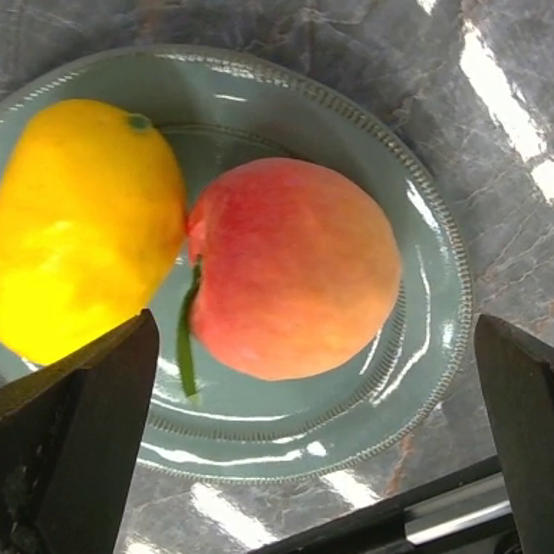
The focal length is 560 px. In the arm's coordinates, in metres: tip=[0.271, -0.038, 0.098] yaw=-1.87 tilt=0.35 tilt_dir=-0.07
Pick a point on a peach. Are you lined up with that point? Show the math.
Peach: at (289, 263)
Where the gripper would land: (318, 307)
Offset right in the image ≈ -0.008 m
Offset up in the image ≈ 0.011 m
Image right, in the arm's axes = (cos(yaw), sin(yaw)) = (cos(-1.87), sin(-1.87)) = (-0.295, -0.956)
Image up, in the arm's axes = (-sin(yaw), cos(yaw)) = (0.956, -0.295)
Move = offset right × image right + offset up × image up = -0.008 × (-0.295, -0.956) + 0.011 × (0.956, -0.295) = (0.013, 0.004) m
Target = tip + move = (0.271, -0.038) + (0.013, 0.004) = (0.284, -0.034) m
Distance to move = √(0.013² + 0.004²) = 0.014 m
Lined up (within 0.02 m)? 0.014 < 0.02, so yes
